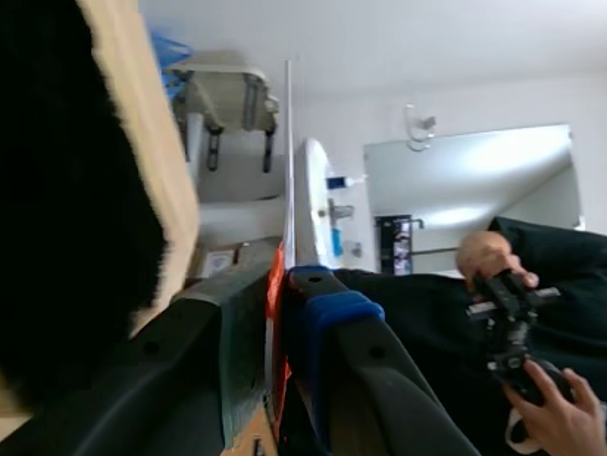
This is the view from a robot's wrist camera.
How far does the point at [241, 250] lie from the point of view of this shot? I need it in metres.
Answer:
2.40 m
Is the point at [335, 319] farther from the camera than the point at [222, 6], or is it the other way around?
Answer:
The point at [222, 6]
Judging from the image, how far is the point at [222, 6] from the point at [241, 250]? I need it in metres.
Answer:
0.97 m
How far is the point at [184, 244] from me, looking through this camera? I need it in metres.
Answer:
0.56 m
